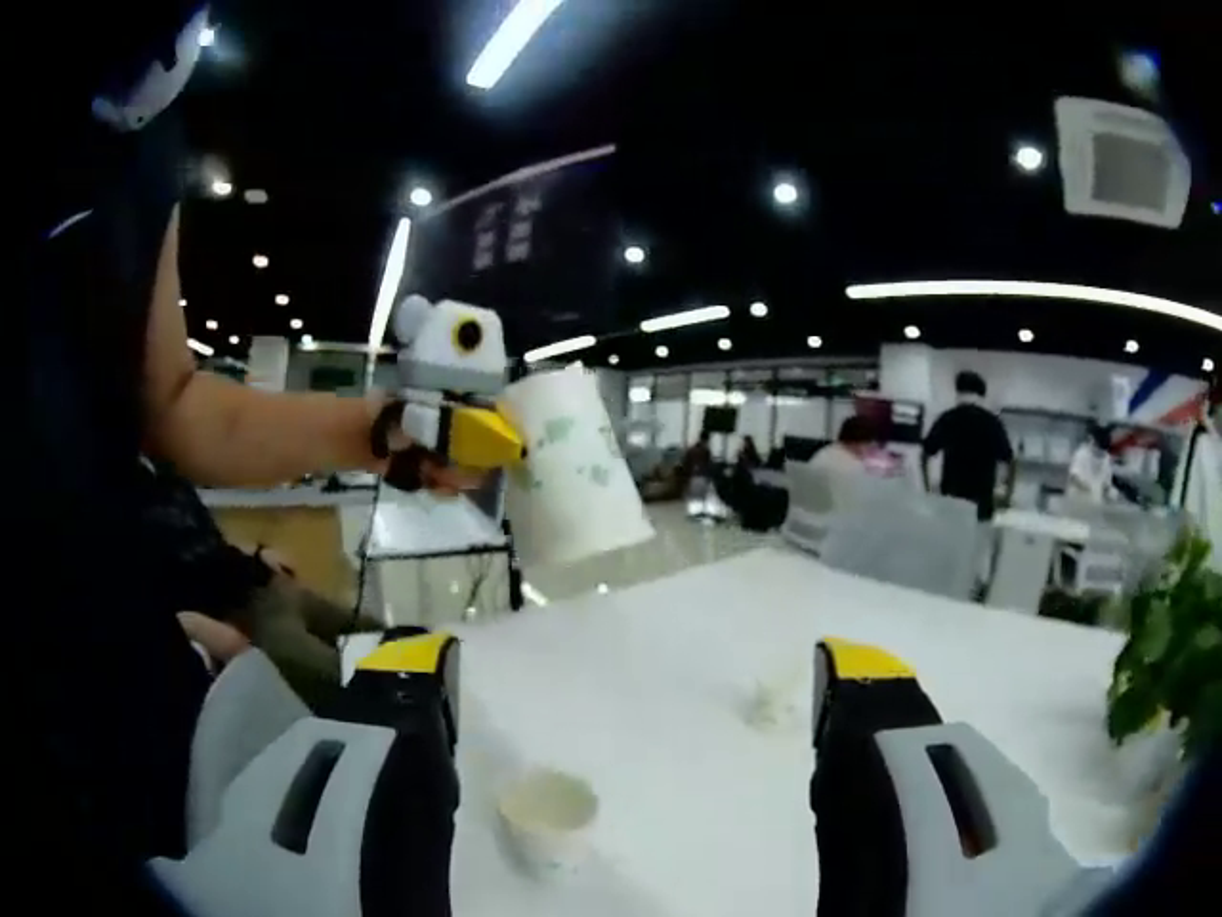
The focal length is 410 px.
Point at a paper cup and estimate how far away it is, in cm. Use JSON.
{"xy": [575, 507], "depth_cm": 16.7}
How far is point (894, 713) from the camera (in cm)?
6.2
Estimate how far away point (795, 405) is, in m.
5.179
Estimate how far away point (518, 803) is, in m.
0.214
